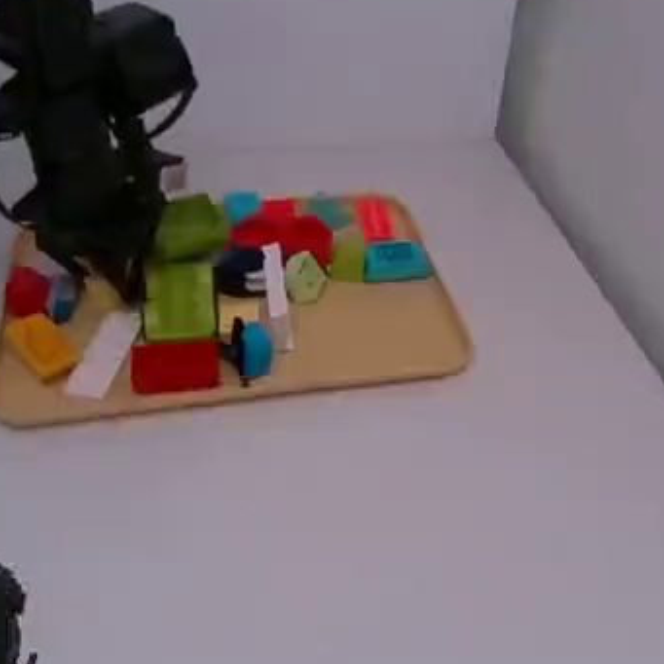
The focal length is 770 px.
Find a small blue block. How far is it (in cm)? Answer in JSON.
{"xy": [390, 259], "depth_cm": 70.1}
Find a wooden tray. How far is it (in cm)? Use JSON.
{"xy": [368, 333], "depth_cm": 64.9}
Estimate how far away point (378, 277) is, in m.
0.70
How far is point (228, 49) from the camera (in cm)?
80.4
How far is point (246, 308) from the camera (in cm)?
63.7
